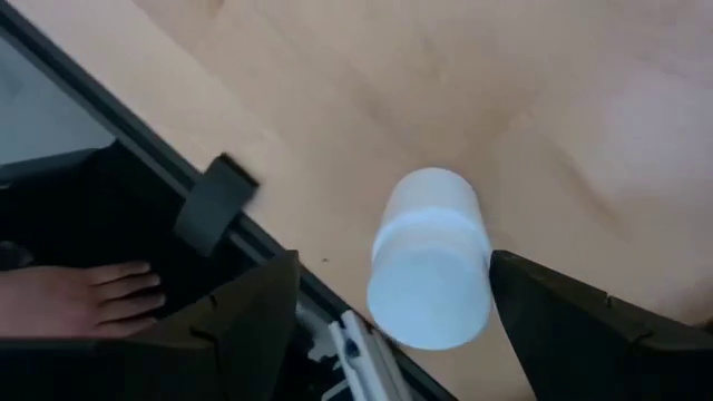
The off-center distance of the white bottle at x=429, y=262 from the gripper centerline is 1.0cm to the right.
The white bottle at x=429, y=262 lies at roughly 10.5cm from the camera.
